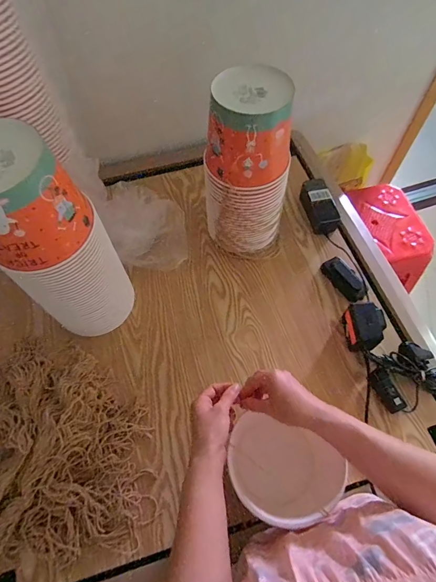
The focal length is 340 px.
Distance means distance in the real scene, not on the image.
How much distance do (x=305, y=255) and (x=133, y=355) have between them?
433 mm

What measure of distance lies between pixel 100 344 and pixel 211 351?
0.221 metres

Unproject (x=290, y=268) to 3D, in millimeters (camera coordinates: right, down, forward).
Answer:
(162, -51, 764)

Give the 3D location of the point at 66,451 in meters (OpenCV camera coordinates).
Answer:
(-0.244, 0.259, 0.555)

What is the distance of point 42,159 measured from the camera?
1.326 feet

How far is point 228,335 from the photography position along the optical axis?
0.699 meters

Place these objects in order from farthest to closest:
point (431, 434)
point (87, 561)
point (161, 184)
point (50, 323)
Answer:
point (161, 184)
point (50, 323)
point (431, 434)
point (87, 561)

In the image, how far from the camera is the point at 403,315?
27.93 inches

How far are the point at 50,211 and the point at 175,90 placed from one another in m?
1.464

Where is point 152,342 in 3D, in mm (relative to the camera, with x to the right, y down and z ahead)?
(-132, 103, 693)

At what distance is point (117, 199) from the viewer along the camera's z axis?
2.503 ft

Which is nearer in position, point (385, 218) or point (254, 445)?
point (254, 445)

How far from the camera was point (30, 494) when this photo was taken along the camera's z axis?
1.746 ft

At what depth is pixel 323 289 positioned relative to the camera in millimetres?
742

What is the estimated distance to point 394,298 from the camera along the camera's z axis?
72.9 centimetres

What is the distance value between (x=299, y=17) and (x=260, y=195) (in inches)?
51.53

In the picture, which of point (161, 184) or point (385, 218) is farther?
point (385, 218)

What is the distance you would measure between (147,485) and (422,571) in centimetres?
42.3

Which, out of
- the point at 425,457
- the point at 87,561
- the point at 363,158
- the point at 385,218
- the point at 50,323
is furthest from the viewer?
the point at 363,158

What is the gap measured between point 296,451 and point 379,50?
1.477 meters

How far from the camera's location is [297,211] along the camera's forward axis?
83.5 cm

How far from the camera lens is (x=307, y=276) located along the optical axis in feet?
2.476

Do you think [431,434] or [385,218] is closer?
[431,434]
